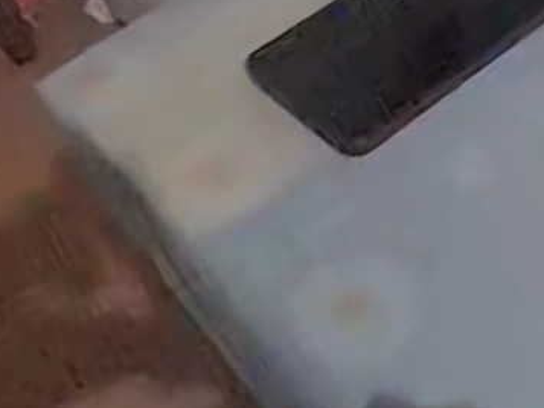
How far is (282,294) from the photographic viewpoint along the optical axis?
376 millimetres

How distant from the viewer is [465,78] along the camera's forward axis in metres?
0.427

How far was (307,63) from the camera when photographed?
0.435m

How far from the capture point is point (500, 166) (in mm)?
400

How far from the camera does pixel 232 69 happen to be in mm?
424

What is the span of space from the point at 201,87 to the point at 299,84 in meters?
0.041

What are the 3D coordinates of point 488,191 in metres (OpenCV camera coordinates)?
(0.088, -0.005, 0.395)

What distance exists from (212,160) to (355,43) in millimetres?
87

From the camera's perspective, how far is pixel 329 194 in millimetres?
400

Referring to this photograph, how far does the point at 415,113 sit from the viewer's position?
42.1cm

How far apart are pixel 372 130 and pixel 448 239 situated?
0.205 ft

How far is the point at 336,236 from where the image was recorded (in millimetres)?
388

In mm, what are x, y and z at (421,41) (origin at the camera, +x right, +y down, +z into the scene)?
(67, -73, 435)

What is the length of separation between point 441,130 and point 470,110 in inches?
0.65

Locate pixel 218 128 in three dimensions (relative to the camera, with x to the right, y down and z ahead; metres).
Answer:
(-0.021, -0.031, 0.413)

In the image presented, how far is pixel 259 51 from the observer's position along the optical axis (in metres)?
0.446
